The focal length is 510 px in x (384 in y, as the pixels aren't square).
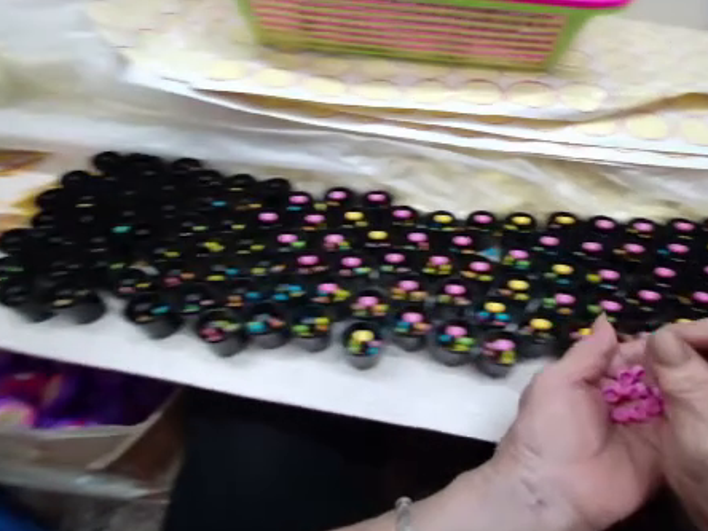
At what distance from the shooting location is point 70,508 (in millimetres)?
759

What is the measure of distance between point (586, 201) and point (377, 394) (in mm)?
265

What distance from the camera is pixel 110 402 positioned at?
536 mm

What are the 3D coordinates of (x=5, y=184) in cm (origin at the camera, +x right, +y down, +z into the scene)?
(-34.4, -11.1, 53.2)

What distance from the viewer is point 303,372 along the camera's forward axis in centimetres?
37.9

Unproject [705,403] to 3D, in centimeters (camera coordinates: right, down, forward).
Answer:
(13.5, 6.9, 19.6)

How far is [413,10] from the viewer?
362 millimetres

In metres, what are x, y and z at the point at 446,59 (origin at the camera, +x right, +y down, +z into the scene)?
(0.084, -0.247, 0.422)

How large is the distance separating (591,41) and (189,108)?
0.393 metres

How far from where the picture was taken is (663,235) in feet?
1.318

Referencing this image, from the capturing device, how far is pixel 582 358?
26.4cm

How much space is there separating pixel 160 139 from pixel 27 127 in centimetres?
14.7

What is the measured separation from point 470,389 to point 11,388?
449mm

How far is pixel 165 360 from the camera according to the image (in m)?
0.396

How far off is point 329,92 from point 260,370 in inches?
11.61

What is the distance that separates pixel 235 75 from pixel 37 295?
26.6cm

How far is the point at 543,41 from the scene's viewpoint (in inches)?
14.76

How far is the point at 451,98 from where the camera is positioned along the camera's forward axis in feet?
1.303
